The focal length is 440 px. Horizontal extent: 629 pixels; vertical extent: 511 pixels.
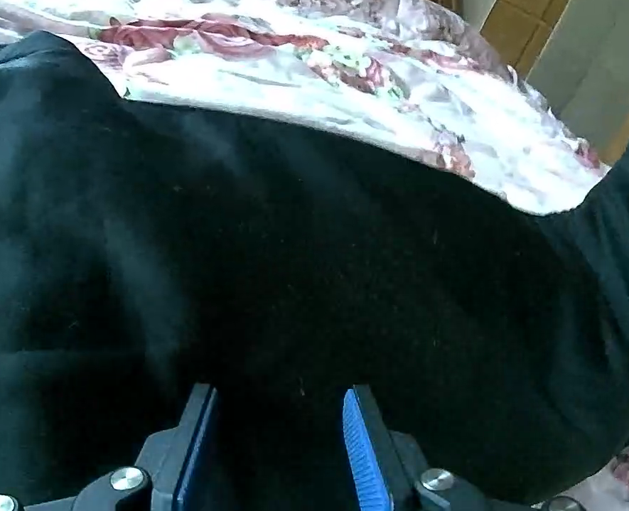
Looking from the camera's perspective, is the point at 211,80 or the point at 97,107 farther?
the point at 211,80

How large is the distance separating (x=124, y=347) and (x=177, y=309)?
19 millimetres

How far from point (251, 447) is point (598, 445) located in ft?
0.542

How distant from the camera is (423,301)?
0.541ft

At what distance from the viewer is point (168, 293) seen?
12.3 cm

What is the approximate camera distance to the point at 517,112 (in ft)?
1.616

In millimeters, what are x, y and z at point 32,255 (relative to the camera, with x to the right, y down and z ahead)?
(-82, -1, 109)

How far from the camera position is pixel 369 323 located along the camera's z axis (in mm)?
151

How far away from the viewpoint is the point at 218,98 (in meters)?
0.281

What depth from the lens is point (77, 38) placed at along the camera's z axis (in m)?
0.278

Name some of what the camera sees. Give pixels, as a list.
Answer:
- floral bedspread (261, 18)

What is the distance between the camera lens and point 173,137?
16.5 centimetres

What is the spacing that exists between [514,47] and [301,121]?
2019 millimetres

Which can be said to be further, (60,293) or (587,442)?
(587,442)

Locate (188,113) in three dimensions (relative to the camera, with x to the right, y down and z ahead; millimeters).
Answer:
(-56, -65, 186)

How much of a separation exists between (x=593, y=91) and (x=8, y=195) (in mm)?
1919

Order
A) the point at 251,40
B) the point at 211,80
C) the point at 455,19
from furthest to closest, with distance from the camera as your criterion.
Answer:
the point at 455,19, the point at 251,40, the point at 211,80

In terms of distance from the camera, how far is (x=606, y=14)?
3.879 feet
